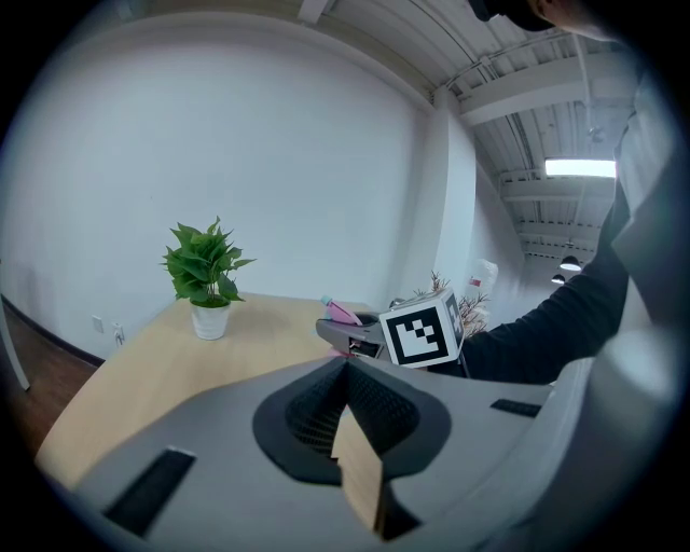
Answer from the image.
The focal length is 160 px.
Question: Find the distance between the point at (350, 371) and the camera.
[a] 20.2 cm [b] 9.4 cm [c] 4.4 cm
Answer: b

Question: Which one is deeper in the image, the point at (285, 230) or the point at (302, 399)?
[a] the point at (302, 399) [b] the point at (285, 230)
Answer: b

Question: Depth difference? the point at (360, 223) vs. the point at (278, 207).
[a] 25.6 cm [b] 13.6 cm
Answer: a

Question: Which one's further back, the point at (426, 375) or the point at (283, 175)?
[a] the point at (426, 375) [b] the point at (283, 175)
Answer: b

